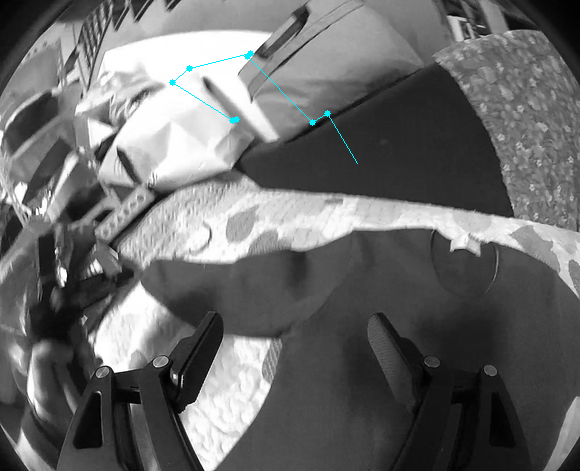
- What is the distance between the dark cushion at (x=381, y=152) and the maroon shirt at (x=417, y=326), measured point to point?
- They're about 29.9 cm apart.
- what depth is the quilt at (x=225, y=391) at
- It's roughly 22.8 cm from the lens.
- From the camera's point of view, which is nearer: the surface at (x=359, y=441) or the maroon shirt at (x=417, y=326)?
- The surface at (x=359, y=441) is nearer.
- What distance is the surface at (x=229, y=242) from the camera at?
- Depth: 41.8 cm.
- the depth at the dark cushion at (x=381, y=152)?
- It's about 34.5 cm away.
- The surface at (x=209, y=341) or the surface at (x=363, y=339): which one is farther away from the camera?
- Probably the surface at (x=363, y=339).
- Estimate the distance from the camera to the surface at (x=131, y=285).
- It's 42.9 cm away.
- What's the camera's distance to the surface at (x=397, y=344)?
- It's roughly 8.0 cm from the lens.
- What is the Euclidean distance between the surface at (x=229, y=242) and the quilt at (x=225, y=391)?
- approx 27.3 cm
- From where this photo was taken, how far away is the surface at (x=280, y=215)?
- It's roughly 42.9 cm from the lens.
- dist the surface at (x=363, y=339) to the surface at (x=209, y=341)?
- About 17.1 cm apart.
